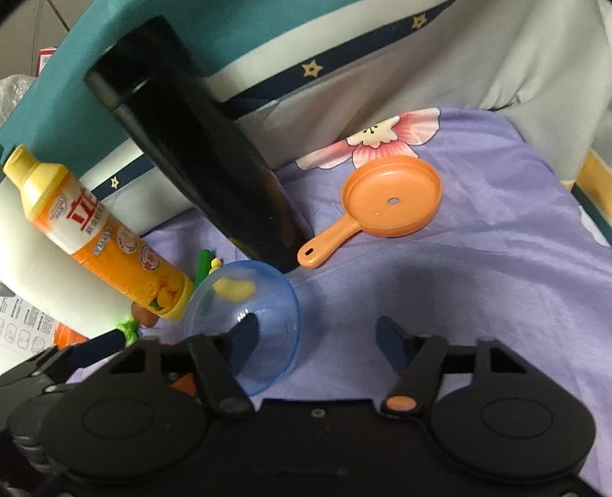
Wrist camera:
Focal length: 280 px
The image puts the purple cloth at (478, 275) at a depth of seven inches.
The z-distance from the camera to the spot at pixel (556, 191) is eight inches.
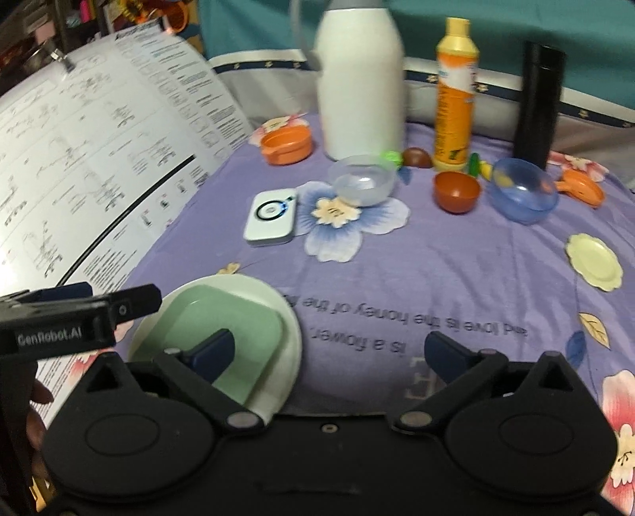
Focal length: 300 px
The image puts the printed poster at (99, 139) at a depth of fifteen inches.
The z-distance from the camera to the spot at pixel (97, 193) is fifteen inches.
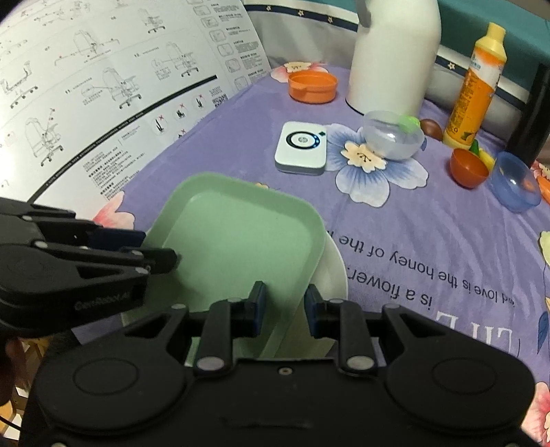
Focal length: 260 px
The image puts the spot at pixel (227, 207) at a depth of eight inches.
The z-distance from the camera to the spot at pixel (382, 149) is twelve inches.
